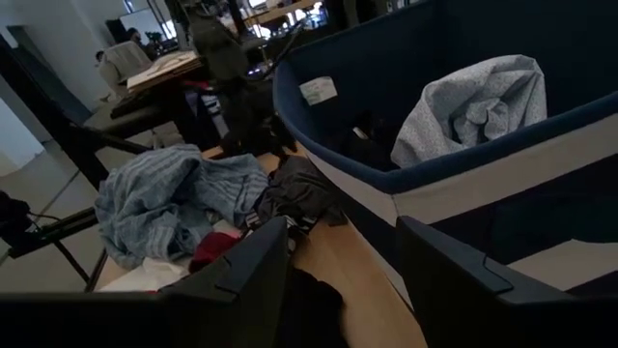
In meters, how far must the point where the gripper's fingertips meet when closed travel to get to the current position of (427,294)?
0.036

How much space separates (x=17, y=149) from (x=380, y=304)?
4631 mm

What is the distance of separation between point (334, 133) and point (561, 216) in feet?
1.202

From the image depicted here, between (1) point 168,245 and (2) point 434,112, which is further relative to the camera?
(1) point 168,245

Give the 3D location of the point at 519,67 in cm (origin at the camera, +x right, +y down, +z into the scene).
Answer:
(18.4, -9.6, 27.4)

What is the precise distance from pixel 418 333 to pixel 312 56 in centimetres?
38.4

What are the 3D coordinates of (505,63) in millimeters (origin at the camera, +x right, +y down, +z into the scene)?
(170, -98, 271)

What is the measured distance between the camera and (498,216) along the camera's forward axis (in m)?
0.159

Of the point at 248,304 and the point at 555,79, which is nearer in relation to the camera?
the point at 248,304

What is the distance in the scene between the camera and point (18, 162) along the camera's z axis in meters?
3.496

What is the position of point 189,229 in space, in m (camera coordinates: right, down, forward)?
(-0.199, 0.089, 0.519)

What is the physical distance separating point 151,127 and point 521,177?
3.654ft

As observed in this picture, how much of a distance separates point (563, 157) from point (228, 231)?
19.32 inches

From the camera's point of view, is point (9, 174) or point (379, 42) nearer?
point (379, 42)

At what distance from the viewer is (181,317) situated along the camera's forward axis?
3.8 cm

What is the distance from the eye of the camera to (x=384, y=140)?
19.60 inches

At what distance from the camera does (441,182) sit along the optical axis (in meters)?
0.138

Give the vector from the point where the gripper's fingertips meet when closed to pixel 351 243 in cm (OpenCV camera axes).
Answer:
(5.0, 8.0, 35.1)

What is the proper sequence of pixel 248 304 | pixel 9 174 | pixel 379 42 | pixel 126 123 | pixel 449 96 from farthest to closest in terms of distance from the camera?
pixel 9 174 > pixel 126 123 > pixel 379 42 > pixel 449 96 > pixel 248 304

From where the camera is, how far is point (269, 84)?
0.541 m

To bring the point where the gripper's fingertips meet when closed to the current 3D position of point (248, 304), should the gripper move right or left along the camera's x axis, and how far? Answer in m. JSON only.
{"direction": "left", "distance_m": 0.023}

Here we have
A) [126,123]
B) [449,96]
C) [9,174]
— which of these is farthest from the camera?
[9,174]

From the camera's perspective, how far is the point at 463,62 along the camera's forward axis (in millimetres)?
458

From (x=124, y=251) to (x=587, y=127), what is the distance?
23.88 inches

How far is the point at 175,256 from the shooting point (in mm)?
495

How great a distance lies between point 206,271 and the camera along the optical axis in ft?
0.220

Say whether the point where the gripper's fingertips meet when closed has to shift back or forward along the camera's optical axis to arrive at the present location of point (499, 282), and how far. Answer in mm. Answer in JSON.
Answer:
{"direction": "back", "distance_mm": 47}
